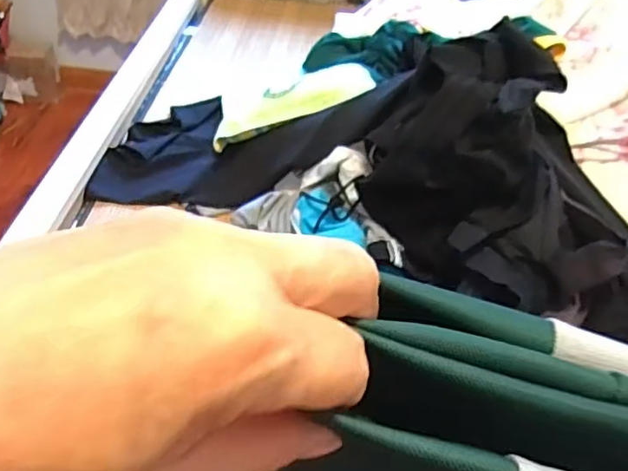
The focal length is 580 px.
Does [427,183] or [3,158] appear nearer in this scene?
[427,183]

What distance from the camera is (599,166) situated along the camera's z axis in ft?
2.906

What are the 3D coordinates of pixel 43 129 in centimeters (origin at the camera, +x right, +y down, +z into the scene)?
(-80.7, -31.6, 168.5)

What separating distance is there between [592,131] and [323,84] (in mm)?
412

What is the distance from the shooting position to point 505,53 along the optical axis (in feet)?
2.326

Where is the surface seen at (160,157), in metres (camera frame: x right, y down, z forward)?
(-0.271, -0.137, 1.003)

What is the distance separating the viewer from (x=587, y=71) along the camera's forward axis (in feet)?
2.943

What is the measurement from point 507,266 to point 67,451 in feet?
2.114

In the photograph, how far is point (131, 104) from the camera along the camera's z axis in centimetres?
106.7

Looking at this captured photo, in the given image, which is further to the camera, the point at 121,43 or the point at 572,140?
the point at 121,43

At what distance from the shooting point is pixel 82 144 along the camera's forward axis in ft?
3.070

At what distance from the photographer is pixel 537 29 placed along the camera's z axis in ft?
2.945

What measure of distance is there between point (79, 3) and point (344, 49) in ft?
3.025

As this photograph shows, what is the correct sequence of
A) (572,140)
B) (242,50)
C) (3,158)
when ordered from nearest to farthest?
(572,140) < (242,50) < (3,158)

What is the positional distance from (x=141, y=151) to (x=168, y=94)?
0.661 feet

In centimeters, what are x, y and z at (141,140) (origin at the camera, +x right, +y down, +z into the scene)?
(-31.2, -17.3, 102.9)

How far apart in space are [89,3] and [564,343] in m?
1.708

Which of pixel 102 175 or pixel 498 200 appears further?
pixel 102 175

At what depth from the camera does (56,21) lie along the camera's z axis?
1.598 meters

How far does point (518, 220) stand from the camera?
30.04 inches

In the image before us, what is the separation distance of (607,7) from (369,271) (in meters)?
0.963

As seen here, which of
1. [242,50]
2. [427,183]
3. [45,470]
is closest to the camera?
[45,470]

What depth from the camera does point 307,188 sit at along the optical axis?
85.0cm
